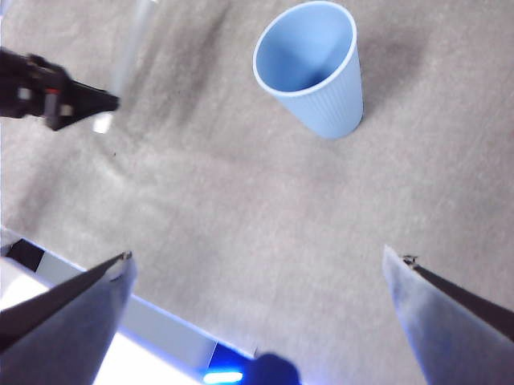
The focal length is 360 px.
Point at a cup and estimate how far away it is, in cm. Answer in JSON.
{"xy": [312, 67], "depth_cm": 35.4}
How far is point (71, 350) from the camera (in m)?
0.091
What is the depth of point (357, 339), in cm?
30.6
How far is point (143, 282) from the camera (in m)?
0.413
